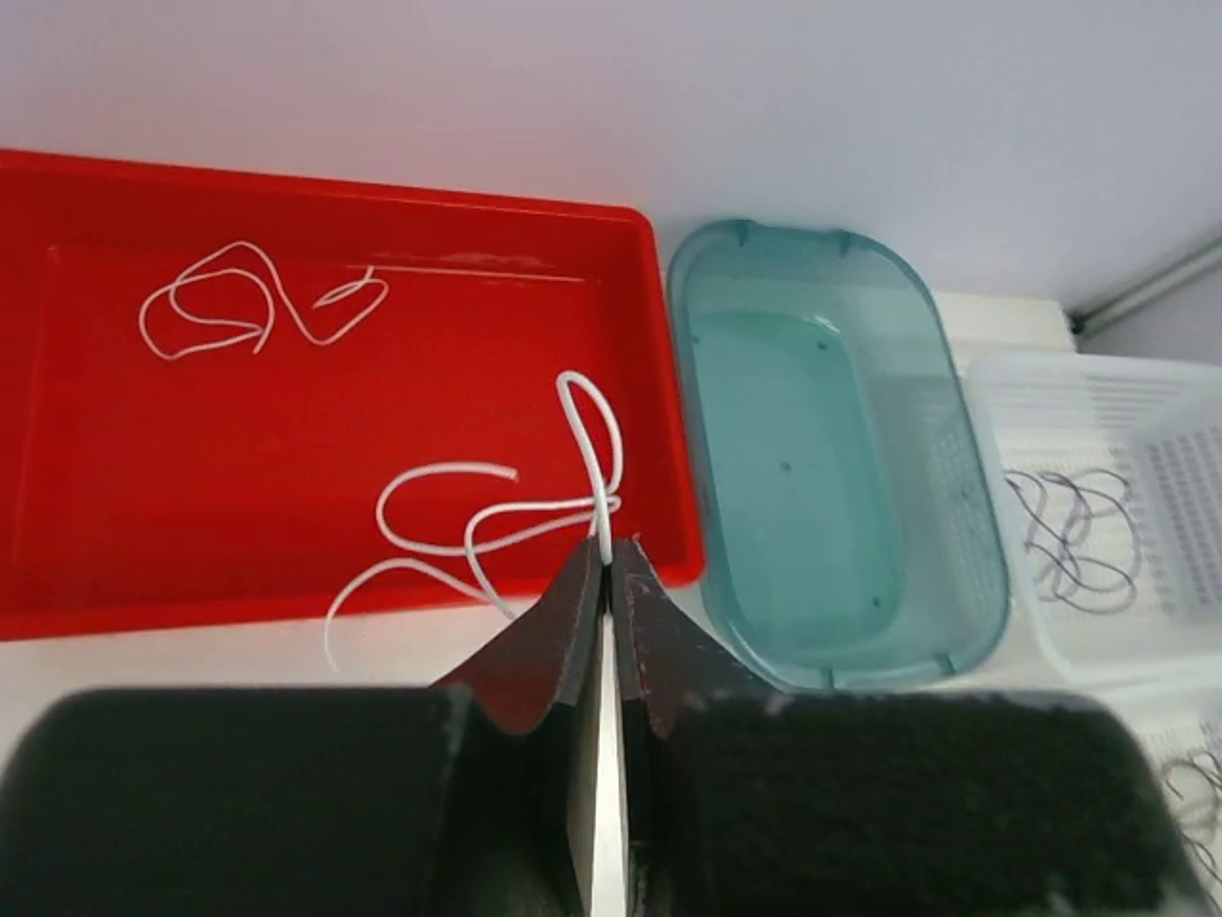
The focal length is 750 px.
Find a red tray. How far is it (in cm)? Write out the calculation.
Location: (201, 488)
Edges: (351, 184), (351, 575)
Size in the image = 575 − 184 = 391 px
Actual size ≈ 26.7 cm
Depth = focal length × actual size / size in the image = 750 × 26.7 / 391 = 51.2 cm
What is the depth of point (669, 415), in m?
0.532
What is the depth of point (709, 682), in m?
0.080
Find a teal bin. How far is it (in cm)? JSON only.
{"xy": [854, 574], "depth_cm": 62.5}
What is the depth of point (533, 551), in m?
0.542
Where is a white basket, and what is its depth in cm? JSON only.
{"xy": [1083, 419], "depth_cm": 74.6}
